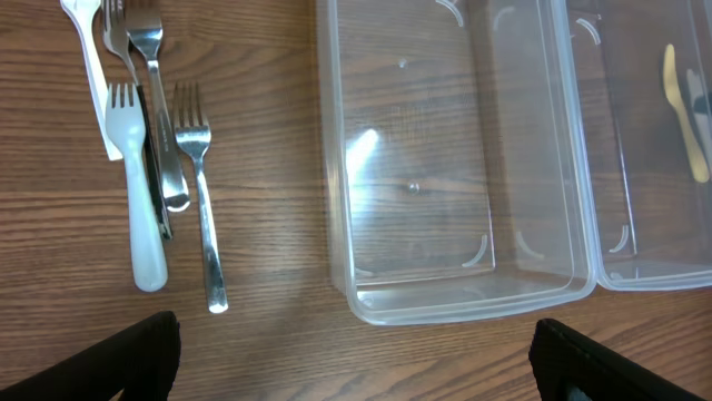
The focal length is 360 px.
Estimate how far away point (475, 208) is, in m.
0.349
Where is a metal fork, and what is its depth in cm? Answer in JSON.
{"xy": [115, 33], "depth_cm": 27.5}
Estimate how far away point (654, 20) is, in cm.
45.8
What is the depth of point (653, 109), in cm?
43.8
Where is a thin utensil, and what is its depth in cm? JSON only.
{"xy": [125, 115], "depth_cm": 26.5}
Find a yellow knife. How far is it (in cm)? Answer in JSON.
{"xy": [671, 72], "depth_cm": 45.6}
